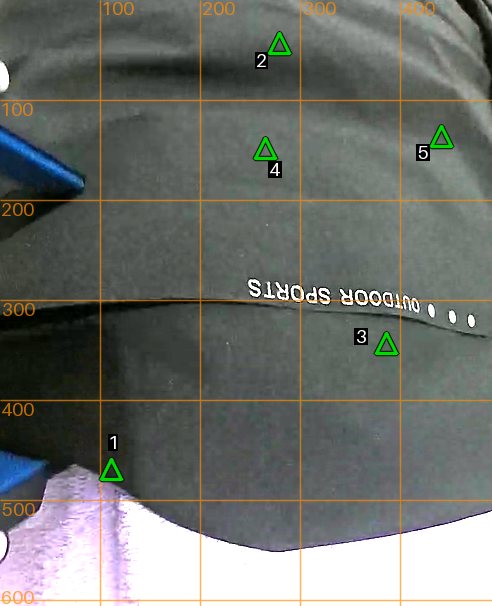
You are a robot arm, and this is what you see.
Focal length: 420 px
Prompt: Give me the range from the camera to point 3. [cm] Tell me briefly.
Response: 11.3 centimetres or so.

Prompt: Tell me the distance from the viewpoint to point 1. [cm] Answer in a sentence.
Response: Its depth is about 8.8 centimetres.

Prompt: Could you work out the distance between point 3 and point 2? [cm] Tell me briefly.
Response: Somewhere around 10.3 centimetres.

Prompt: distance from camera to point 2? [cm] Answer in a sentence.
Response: It's 12.4 centimetres away.

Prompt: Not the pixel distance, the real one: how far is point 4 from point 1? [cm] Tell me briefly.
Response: 9.5 centimetres or so.

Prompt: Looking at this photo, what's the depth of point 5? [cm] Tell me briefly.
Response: 14.9 centimetres from the camera.

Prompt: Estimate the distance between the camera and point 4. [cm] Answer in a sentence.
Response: The camera is 11.6 centimetres from point 4.

